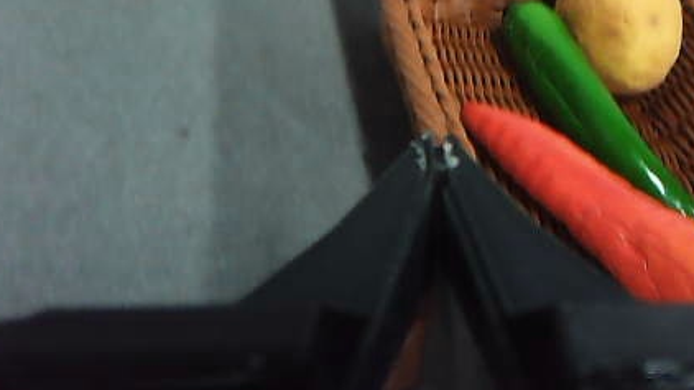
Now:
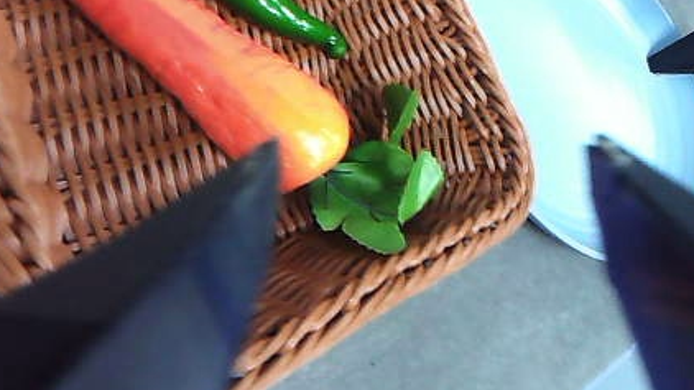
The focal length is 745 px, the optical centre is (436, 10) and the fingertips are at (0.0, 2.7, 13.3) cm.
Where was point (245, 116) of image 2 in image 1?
[672, 262]
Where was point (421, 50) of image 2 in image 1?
out of view
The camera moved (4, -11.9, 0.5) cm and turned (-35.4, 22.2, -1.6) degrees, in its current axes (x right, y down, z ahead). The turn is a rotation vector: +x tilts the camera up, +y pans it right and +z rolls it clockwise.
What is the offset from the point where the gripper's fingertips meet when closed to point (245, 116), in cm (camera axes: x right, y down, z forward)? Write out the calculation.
Same point in image 1: (672, 262)
Lens distortion: small
Corrected for the turn = (672, 262) rotated by (35.4, -22.2, 1.6) degrees = (366, -218)
Disparity in y = -218 - 116 = -334 px
Pixels from centre = -218 - 10 = -228 px
Depth = (focal length · move down - pixels from centre · move ahead) / disparity = (745 · (-11.9) - (-228) · 0.5) / (-334) = (-8865.5 - (-114)) / (-334) = -8751.5 / (-334) = 26.2 cm
Right of the camera = (x - centre x) · depth / focal length = (245 - 436) · 26.2 / 745 = -6.7 cm
Down from the camera = (y - centre y) · depth / focal length = (116 - 10) · 26.2 / 745 = 3.7 cm
Offset = (right, down, depth) - fingertips = (-6.7, 3.7, 26.2) - (0.0, 2.7, 13.3) = (-6.7, 1.0, 12.9) cm
Between the fingers? no
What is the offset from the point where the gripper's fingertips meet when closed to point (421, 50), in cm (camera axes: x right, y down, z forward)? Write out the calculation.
Same point in image 1: out of view, so can't triangulate
Estimated depth ≈ 32.4 cm
Right of the camera = (x - centre x) · depth / focal length = (421 - 436) · 32.4 / 745 = -0.7 cm
Down from the camera = (y - centre y) · depth / focal length = (50 - 10) · 32.4 / 745 = 1.7 cm
Offset = (right, down, depth) - fingertips = (-0.7, 1.7, 32.4) - (0.0, 2.7, 13.3) = (-0.7, -1.0, 19.1) cm
Between the fingers? no
